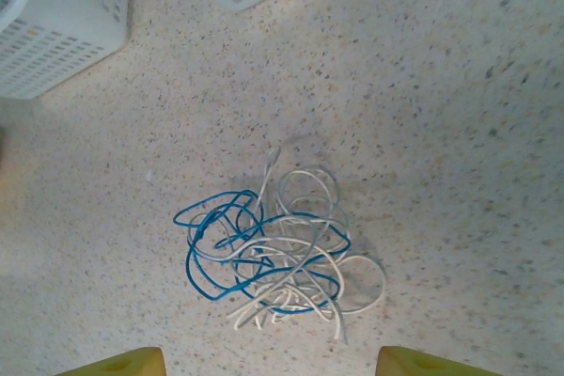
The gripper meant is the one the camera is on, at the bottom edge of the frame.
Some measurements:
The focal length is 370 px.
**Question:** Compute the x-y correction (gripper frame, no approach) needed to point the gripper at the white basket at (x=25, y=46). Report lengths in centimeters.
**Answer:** left by 20.8 cm and up by 7.5 cm

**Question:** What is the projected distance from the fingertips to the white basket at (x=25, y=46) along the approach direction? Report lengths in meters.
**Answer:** 0.282 m

